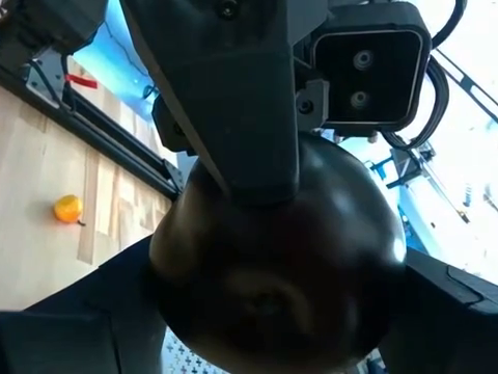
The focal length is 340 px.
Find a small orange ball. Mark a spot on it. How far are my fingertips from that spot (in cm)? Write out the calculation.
Where the fingertips would meet: pixel (271, 242), depth ≈ 10.9 cm
Small orange ball: pixel (67, 208), depth ≈ 40.5 cm
Ahead = object depth − fingertip depth = 40.5 − 10.9 = 29.6 cm
Right of the fingertips ≈ -21.5 cm
Down from the fingertips ≈ 1.0 cm
Distance = √(ahead² + right² + down²) = √(29.6² + (-21.5)² + 1.0²) = 36.6 cm
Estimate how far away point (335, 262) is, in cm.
6.7
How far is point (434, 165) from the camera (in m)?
4.294
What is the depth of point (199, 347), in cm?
7.8
